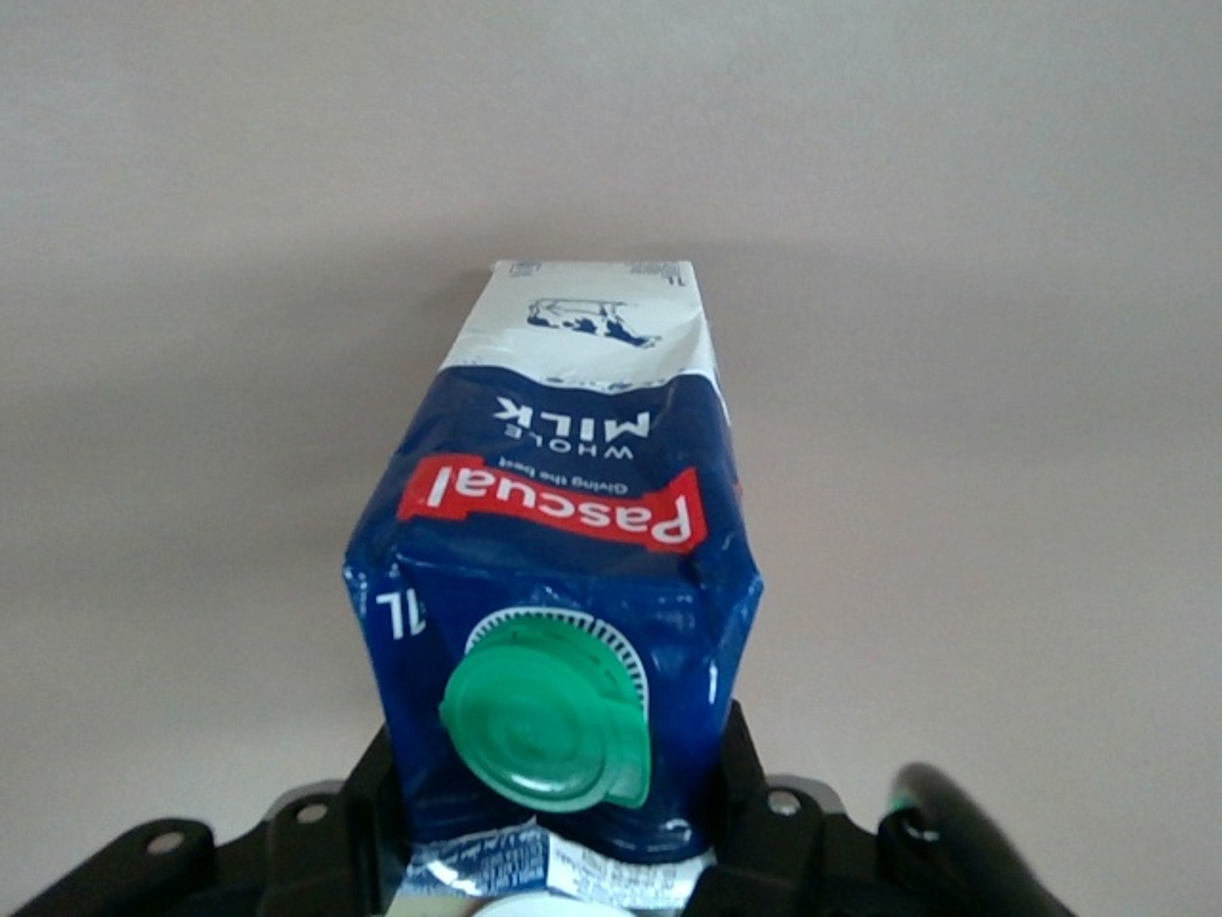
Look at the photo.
Q1. Before the grasp: does the green cap fit within a 0.63 inches grip aperture? True or false?
A1. False.

